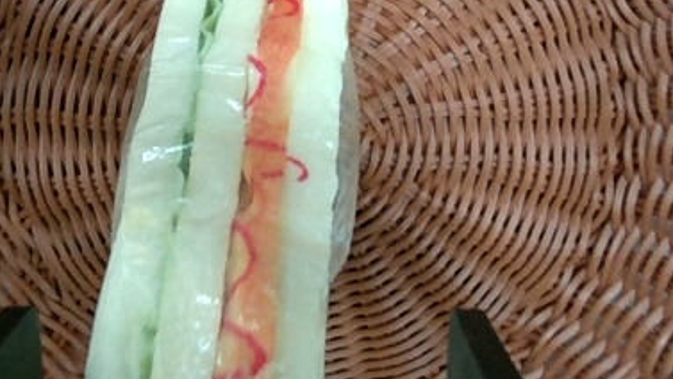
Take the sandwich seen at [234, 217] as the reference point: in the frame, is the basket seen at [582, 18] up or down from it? up
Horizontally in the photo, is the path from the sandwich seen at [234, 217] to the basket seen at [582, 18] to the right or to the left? right
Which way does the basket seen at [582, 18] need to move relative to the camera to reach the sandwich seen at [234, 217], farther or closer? closer
